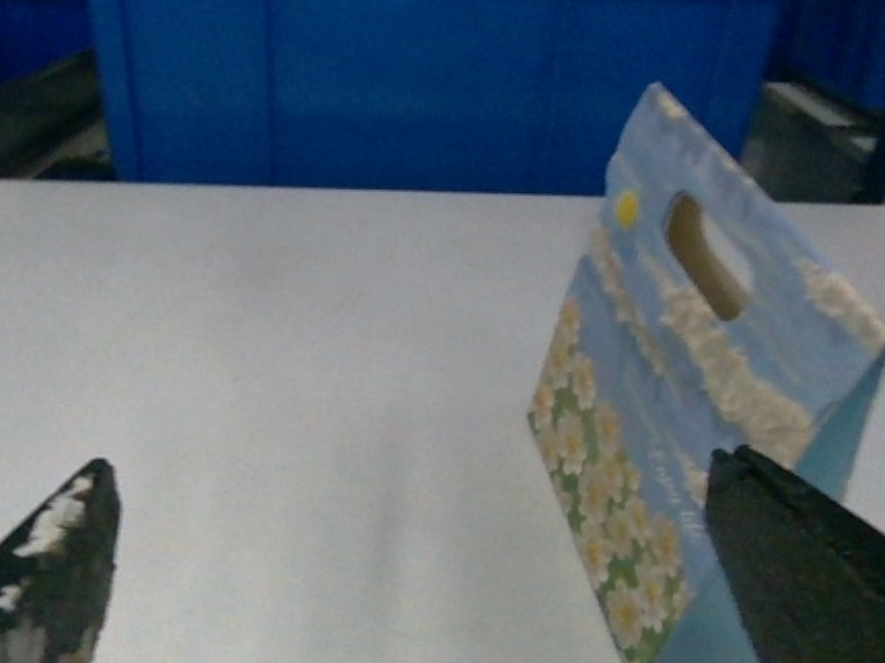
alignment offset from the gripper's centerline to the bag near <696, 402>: 3.6 in to the right, 2.9 in down.
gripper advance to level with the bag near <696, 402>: 4.3 in.
